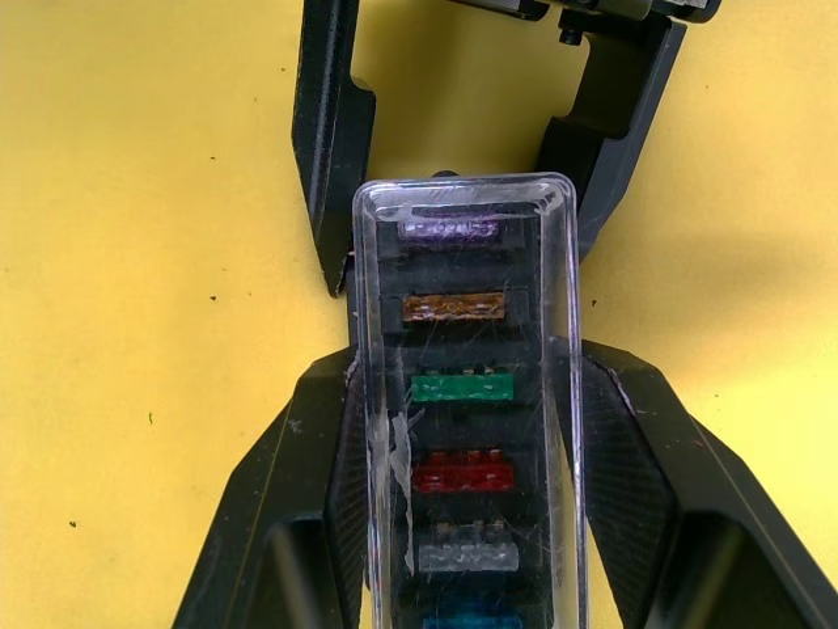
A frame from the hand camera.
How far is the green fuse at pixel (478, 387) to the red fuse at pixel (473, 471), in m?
0.015 metres

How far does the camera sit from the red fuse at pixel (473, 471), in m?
0.092 metres

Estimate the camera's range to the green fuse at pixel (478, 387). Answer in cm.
9.3 centimetres

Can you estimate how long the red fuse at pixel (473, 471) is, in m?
0.018 metres

